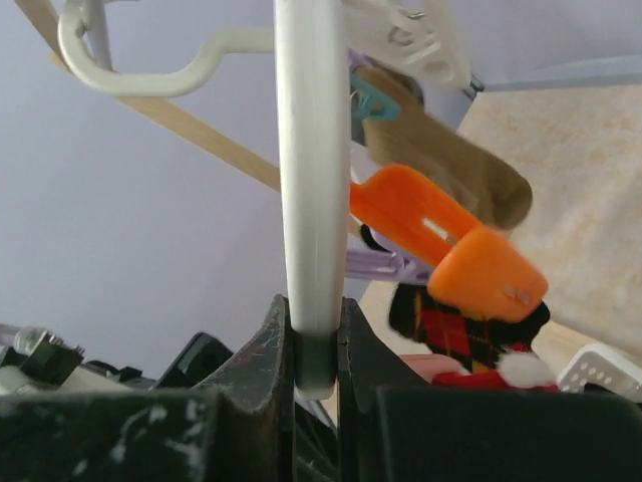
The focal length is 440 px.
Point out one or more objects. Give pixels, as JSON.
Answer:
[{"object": "orange clip", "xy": [452, 252]}, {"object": "dark argyle sock", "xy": [457, 325]}, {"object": "tan sock", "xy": [442, 161]}]

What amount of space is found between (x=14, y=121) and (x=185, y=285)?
36.5cm

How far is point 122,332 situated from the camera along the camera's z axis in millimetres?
790

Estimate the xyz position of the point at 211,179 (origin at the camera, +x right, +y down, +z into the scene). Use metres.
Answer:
(-0.194, -0.110, 0.779)

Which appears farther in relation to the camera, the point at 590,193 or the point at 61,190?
the point at 61,190

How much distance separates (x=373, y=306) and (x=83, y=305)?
1.707ft

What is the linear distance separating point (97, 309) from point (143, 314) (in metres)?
0.076

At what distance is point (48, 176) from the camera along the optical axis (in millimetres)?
686

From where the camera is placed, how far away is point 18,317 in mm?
721

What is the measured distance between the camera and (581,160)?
0.609 meters

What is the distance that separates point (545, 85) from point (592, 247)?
33.9cm

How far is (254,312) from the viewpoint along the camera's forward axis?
87.6cm

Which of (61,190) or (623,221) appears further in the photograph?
(61,190)

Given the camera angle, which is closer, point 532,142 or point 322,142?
point 322,142

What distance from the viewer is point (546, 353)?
1.742 feet

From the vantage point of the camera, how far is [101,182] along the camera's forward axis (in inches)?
28.20

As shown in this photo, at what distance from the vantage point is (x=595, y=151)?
0.597 meters

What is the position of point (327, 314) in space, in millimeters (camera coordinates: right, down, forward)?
(2, 17, 102)
